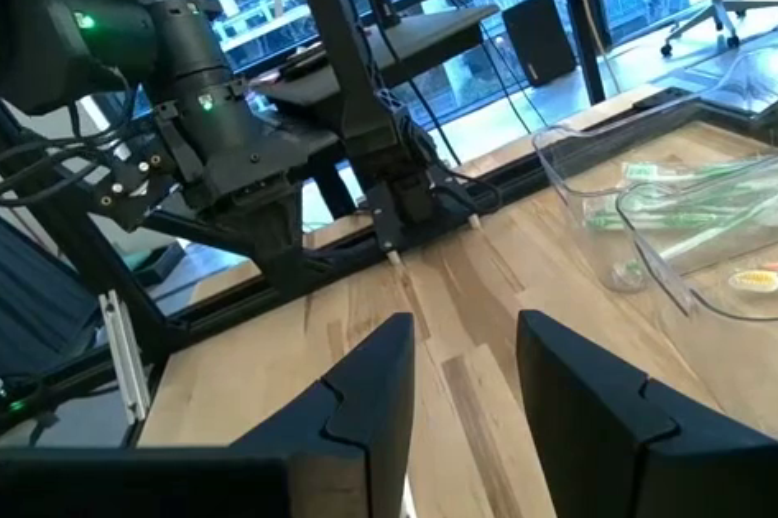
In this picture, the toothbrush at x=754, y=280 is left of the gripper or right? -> right
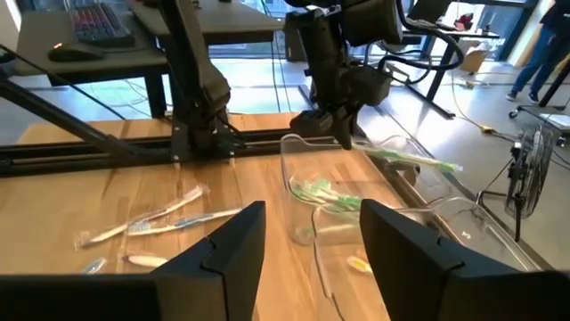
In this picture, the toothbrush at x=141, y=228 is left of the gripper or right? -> left
